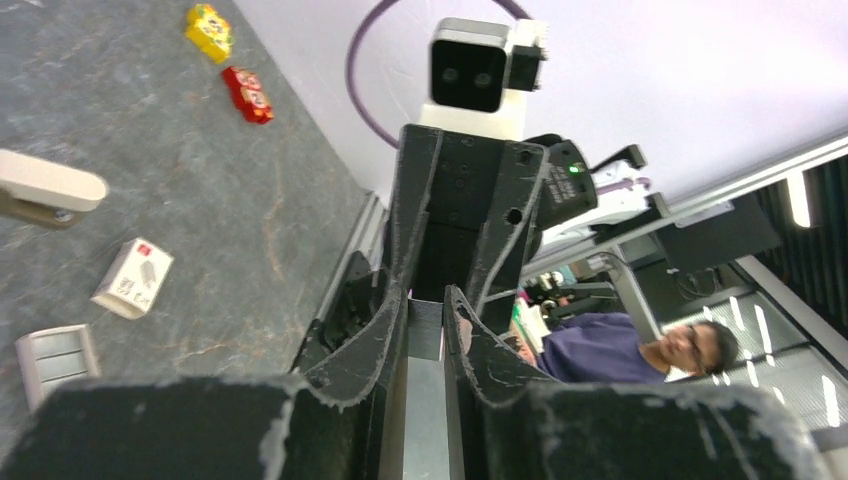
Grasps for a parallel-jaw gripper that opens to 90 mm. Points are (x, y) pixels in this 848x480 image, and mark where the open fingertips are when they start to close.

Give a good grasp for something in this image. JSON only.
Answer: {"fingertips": [[95, 259], [162, 297]]}

